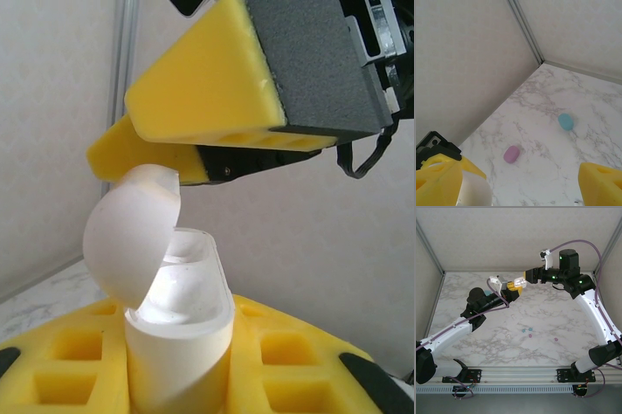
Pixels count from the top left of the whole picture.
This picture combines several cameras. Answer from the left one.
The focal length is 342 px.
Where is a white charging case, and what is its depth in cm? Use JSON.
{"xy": [179, 345], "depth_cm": 5.7}
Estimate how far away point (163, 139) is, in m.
0.09
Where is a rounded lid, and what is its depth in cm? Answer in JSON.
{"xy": [132, 240], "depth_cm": 6.2}
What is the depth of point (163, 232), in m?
0.06
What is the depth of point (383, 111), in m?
0.09
